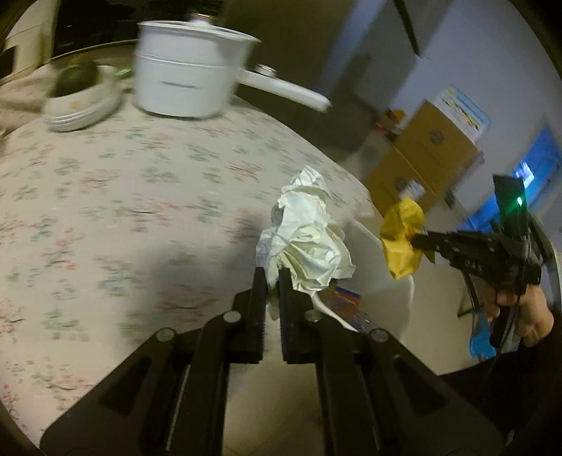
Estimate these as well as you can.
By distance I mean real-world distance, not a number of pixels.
The point at (223, 256) is how far from the point at (128, 285)? Roughly is fine.
4 inches
What distance is the point at (128, 285) from the camera at? Roughly is fine.
6 inches
So is the point at (134, 225) further from the camera than 13 inches, would you say? True or false?
false
Is the point at (128, 314) farther from the camera than the point at (223, 256)? True or false?
false
